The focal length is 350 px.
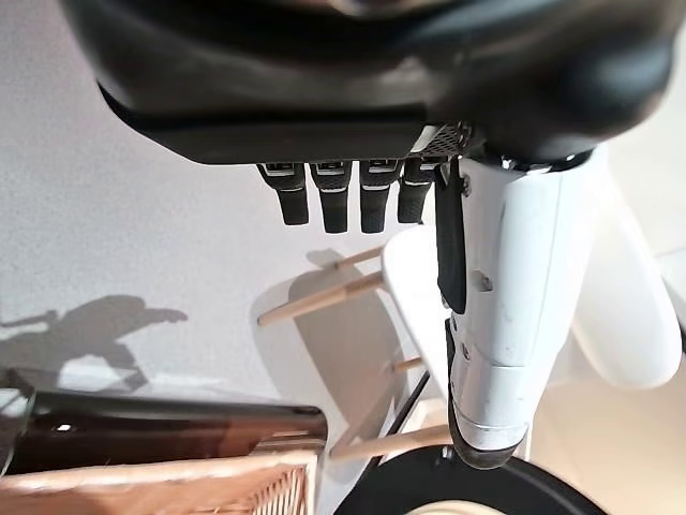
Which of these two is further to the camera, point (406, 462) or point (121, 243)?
point (121, 243)

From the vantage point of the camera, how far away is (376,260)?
1.21 m

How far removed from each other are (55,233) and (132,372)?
0.827 ft

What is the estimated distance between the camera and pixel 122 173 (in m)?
0.67

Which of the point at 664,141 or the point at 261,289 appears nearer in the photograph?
the point at 261,289

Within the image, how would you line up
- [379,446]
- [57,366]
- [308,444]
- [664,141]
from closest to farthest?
1. [308,444]
2. [57,366]
3. [379,446]
4. [664,141]

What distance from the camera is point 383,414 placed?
95.4 cm

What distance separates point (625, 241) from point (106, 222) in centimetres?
91.2

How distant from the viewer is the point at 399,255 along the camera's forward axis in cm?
53.1

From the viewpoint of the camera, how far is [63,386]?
488 mm

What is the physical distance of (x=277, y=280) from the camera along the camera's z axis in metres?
0.85

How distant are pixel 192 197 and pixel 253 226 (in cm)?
15.6

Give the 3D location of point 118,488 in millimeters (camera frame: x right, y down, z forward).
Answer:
(-134, 135, 199)

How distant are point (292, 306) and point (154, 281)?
255 millimetres

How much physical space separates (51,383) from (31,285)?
0.471 feet

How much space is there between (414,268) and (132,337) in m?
0.48

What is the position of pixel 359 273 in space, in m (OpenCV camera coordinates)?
(0.024, 0.067, 1.119)

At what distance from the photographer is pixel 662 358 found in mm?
580

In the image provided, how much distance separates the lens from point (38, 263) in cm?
51.8

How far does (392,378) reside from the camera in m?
1.05

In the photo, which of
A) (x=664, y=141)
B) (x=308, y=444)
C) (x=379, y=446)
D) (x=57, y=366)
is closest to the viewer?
(x=308, y=444)

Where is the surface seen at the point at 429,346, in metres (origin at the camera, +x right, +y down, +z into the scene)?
(0.113, 0.137, 0.509)

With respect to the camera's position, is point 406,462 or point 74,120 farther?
point 74,120
